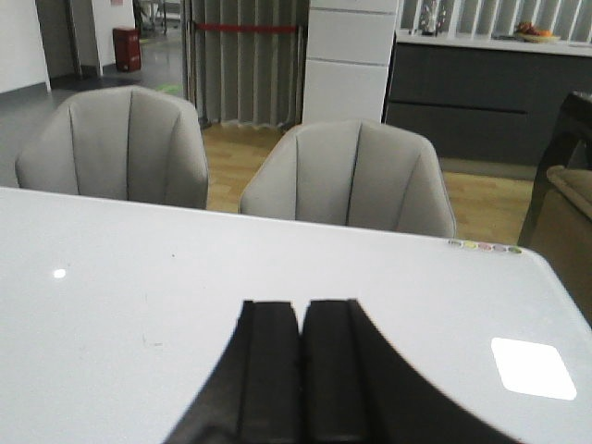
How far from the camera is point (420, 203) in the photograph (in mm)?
1022

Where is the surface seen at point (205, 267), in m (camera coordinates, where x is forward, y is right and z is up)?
(0.787, -0.151, -0.097)

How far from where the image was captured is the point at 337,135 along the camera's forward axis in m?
1.05

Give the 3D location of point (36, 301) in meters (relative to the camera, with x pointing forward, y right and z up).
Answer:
(0.681, -0.380, -0.133)

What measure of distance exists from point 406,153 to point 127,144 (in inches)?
28.14

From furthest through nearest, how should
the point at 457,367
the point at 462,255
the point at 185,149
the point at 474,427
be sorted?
the point at 185,149, the point at 462,255, the point at 457,367, the point at 474,427

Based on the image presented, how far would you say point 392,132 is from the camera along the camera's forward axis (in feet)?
3.52

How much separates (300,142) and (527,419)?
0.70 metres

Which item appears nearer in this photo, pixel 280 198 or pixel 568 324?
pixel 568 324

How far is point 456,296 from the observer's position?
757 millimetres

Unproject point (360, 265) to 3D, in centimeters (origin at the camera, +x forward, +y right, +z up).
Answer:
(82.4, 12.2, -9.9)

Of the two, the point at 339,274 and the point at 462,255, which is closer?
the point at 339,274

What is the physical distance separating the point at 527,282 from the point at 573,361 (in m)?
0.19

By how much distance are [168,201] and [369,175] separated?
1.663 ft

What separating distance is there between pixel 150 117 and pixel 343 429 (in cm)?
119.9

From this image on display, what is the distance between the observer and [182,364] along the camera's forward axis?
586 millimetres

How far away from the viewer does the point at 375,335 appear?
94 millimetres

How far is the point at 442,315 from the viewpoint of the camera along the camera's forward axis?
2.327 ft

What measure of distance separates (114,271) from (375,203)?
0.58 metres

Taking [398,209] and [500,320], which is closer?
[500,320]

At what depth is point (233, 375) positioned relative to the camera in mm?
83

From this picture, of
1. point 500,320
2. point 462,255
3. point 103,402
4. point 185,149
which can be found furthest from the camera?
point 185,149

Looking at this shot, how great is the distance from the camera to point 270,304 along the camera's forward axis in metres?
0.11
